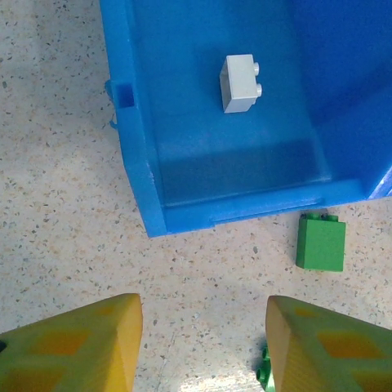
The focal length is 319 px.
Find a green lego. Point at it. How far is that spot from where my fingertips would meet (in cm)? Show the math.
Where the fingertips would meet: at (203, 312), depth ≈ 9.3 cm
Green lego: at (320, 243), depth ≈ 24.1 cm
Ahead = object depth - fingertip depth = 24.1 - 9.3 = 14.8 cm
Right of the fingertips ≈ 9.1 cm
Down from the fingertips ≈ 0.2 cm
Straight-line distance = sqrt(ahead^2 + right^2 + down^2) = sqrt(14.8^2 + 9.1^2 + 0.2^2) = 17.4 cm
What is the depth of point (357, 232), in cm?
25.9
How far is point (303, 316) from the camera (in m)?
0.075
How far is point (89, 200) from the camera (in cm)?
24.3
